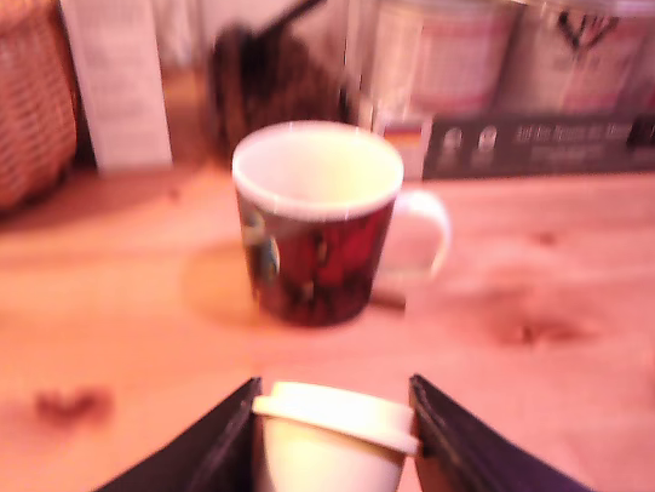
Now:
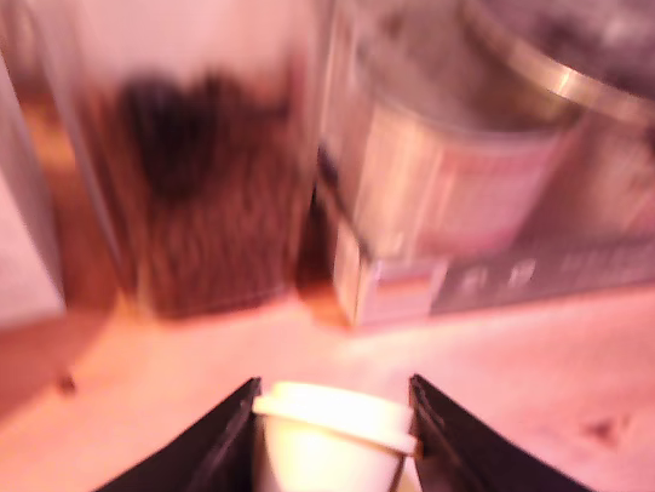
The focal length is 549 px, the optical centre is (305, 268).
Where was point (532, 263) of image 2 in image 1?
[494, 132]
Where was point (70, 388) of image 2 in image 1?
[176, 195]
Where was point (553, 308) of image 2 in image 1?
[518, 181]
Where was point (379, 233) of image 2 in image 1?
[385, 95]
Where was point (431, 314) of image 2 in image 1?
[424, 176]
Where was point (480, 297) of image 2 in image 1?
[458, 160]
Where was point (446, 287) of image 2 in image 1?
[432, 146]
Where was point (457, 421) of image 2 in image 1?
on the gripper
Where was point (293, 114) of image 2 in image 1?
[330, 4]
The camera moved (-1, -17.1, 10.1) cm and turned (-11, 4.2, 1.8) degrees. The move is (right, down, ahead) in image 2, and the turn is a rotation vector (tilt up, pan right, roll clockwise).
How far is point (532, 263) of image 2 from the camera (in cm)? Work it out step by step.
Match in image 1: (494, 132)
Lens distortion: small
Without the rotation = (494, 132) rotated by (11, -4.2, -1.8) degrees = (455, 12)
Shift in y = 12 - 263 = -251 px
Pixels from centre = 12 - 268 = -256 px
Depth = (focal length · move down - pixels from centre · move ahead) / shift = (549 · (-17.1) - (-256) · 10.1) / (-251) = (-9387.9 - (-2585.6)) / (-251) = -6802.3 / (-251) = 27.1 cm
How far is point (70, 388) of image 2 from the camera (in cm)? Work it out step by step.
Match in image 1: (176, 195)
Lens distortion: small
Without the rotation = (176, 195) rotated by (11, -4.2, -1.8) degrees = (121, 86)
Shift in y = 86 - 388 = -302 px
Pixels from centre = 86 - 268 = -182 px
Depth = (focal length · move down - pixels from centre · move ahead) / shift = (549 · (-17.1) - (-182) · 10.1) / (-302) = (-9387.9 - (-1838.2)) / (-302) = -7549.7 / (-302) = 25.0 cm
